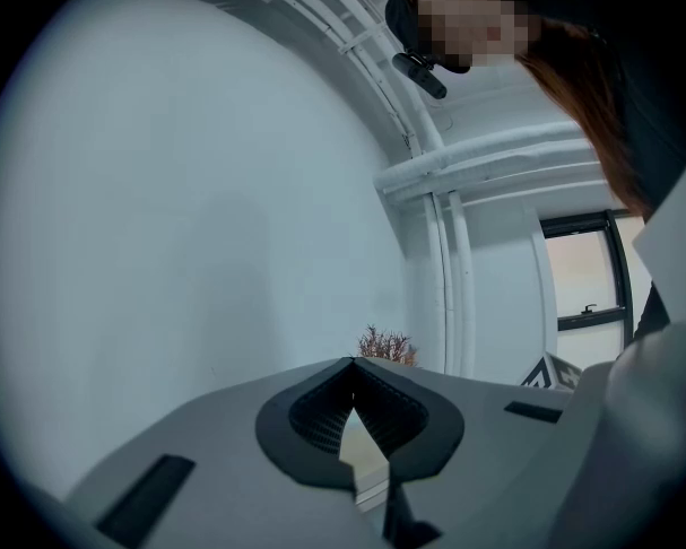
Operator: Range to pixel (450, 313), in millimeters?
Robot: 964 mm
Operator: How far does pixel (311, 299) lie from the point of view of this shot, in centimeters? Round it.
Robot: 63 cm
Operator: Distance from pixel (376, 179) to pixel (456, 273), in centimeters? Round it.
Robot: 88 cm
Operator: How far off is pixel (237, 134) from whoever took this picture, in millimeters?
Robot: 448 mm
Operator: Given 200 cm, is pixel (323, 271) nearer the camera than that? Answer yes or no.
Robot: yes
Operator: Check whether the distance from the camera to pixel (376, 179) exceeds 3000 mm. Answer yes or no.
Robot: no
